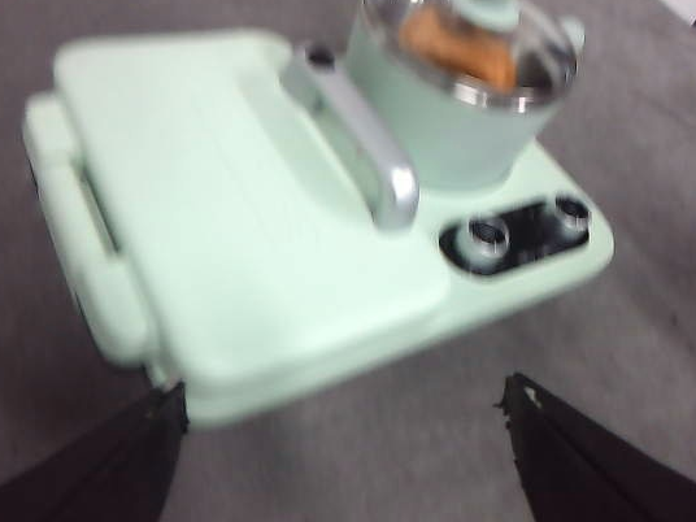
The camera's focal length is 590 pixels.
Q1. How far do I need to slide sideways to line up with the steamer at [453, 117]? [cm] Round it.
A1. 7 centimetres to the right

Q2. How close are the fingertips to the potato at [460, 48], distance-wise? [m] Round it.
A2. about 0.33 metres

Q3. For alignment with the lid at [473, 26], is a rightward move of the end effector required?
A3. yes

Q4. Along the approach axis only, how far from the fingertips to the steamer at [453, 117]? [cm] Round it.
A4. about 27 centimetres

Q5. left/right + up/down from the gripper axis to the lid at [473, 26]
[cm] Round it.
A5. 8 centimetres to the right and 7 centimetres up

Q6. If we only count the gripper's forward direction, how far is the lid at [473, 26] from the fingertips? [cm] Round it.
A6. about 32 centimetres

